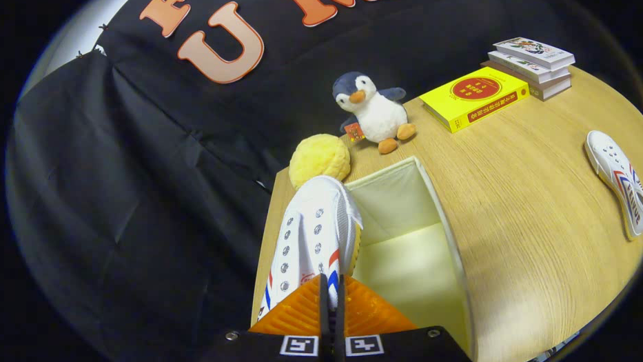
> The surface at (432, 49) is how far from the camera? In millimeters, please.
555
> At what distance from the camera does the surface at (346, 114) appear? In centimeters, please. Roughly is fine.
80
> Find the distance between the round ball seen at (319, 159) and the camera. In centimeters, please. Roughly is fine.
51
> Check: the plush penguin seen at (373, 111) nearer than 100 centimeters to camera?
Yep.
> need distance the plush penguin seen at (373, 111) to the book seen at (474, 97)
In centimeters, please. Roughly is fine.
26
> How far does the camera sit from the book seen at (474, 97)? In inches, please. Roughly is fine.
16
